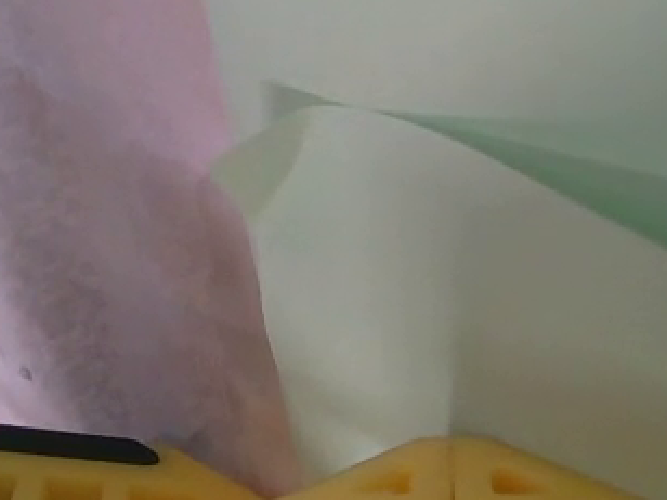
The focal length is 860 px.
Report the depth value at the surface at (133, 163).

~124 millimeters

Give me the direct distance from the surface at (351, 384) to the surface at (557, 317).

~34 millimeters

Give me the depth of the surface at (195, 50).

~103 millimeters

What's the depth to the surface at (131, 444)?

~132 millimeters

farther from camera: the surface at (24, 163) than the surface at (351, 384)? Return a boolean.

true

Compute the depth of the surface at (436, 193) in camera coordinates.

~82 millimeters

How far back from the lens is the surface at (557, 317)?

~77 millimeters

